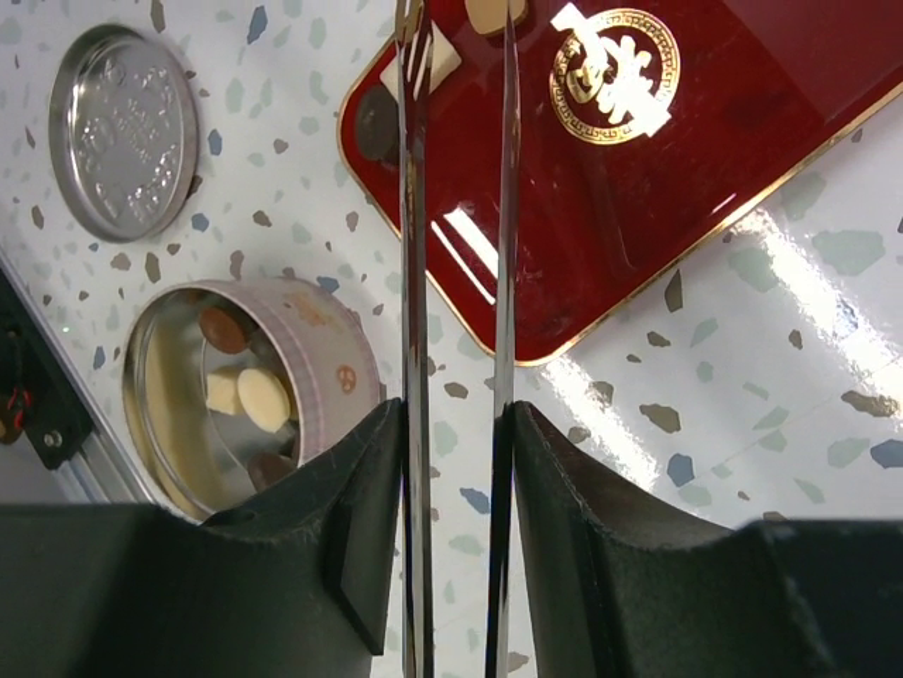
Along the tool axis, the red tray near 766,81 sits beyond the tool tip by 5 inches.
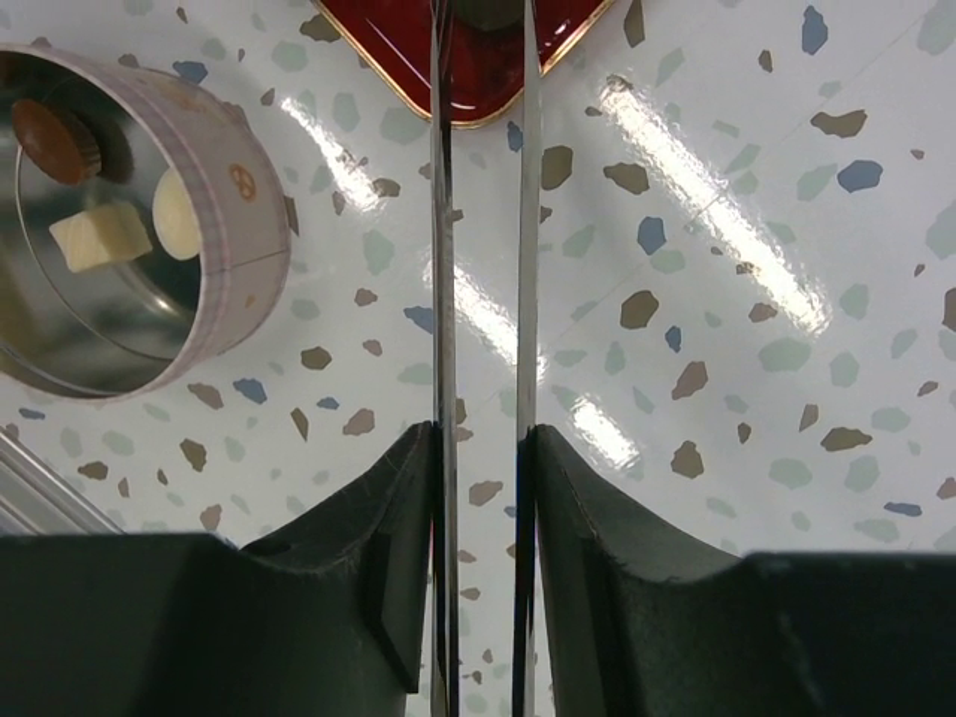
Along the tool axis, the chocolate near 54,138 sits beyond the tool tip by 6 inches.
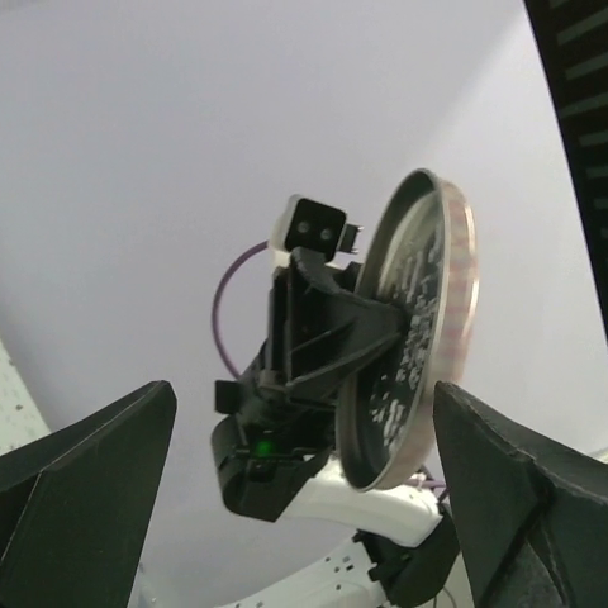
Along the tool axis, the round lid near 419,266 sits beyond the tool tip by 3 inches.
